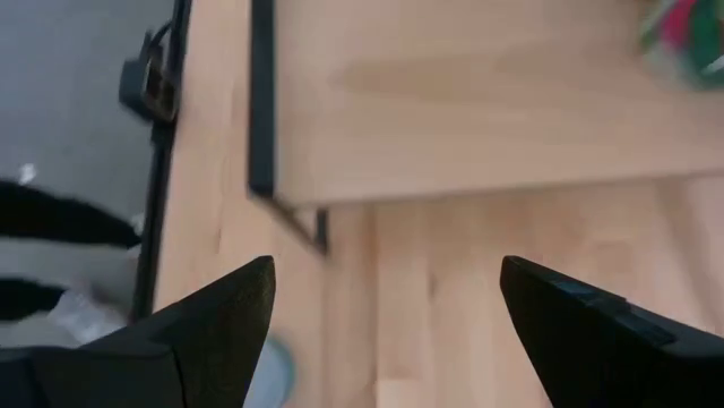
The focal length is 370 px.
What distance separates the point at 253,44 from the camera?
0.17 meters

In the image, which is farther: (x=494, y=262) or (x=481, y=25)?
(x=494, y=262)

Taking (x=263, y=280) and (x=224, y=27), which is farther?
(x=224, y=27)

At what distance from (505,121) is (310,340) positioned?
22.5 cm

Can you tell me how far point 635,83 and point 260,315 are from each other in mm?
215

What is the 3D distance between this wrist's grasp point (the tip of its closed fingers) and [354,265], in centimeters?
21.2

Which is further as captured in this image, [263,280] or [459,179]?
[459,179]

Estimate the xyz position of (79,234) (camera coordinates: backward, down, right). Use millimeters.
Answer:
(-914, 69, -706)

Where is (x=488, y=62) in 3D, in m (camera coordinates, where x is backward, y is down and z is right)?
(-0.197, -0.077, 0.069)

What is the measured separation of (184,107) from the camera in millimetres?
371

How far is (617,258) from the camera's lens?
1.003ft

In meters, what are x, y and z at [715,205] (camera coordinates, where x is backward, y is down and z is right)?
(-0.313, -0.001, 0.305)

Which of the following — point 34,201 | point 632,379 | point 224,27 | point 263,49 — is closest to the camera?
point 632,379

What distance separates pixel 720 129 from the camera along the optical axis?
0.18 metres

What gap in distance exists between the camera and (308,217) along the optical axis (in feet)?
1.09

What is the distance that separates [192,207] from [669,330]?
1.145 ft

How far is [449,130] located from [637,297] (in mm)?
239

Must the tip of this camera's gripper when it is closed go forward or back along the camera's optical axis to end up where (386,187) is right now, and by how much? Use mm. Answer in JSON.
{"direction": "forward", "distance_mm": 72}

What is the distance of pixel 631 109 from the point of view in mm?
186

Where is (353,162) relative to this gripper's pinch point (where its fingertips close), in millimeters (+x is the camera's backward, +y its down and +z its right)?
(-77, -41, -14)

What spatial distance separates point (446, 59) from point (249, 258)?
23.0 cm

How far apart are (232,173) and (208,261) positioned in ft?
0.27

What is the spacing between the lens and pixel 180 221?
1.111ft

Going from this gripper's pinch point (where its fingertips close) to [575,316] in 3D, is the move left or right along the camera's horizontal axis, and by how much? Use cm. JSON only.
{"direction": "right", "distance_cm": 3.5}

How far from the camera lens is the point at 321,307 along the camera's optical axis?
0.31m

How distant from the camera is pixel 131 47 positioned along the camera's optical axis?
1.45m

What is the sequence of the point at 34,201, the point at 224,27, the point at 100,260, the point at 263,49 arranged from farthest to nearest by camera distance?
the point at 100,260, the point at 34,201, the point at 224,27, the point at 263,49
